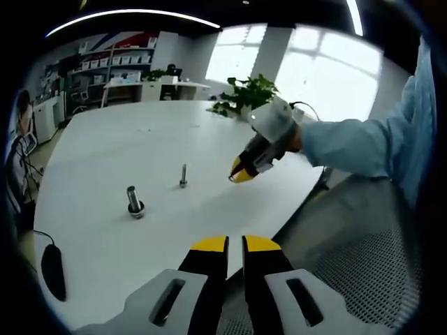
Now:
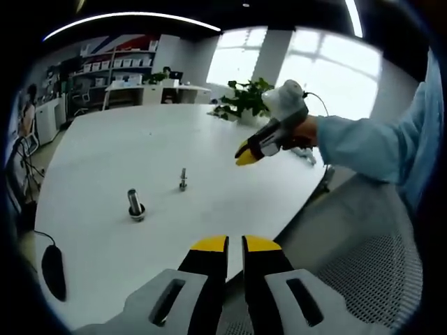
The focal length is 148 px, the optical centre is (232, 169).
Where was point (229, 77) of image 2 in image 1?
[228, 73]
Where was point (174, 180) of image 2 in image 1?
[175, 177]
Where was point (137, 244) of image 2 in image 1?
[137, 242]
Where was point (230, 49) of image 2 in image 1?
[230, 46]
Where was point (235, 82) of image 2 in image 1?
[234, 79]
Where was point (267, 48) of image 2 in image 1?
[266, 45]
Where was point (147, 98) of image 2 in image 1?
[146, 94]
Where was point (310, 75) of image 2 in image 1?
[310, 72]
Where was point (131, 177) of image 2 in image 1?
[130, 174]
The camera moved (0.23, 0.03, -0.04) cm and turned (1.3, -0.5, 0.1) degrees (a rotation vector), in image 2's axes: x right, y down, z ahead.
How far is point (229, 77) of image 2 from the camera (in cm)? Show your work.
Match in image 1: (228, 73)
Lens distortion: too large to triangulate
Estimated depth ≈ 309.5 cm
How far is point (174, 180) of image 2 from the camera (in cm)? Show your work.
Match in image 1: (175, 177)
Lens distortion: small
With the camera's turn undone = (175, 177) rotated by (-1.3, 0.5, -0.1) degrees = (176, 180)
Disparity in x = 176 − 174 = 2 px, too small to triangulate
Estimated depth ≈ 36.8 cm
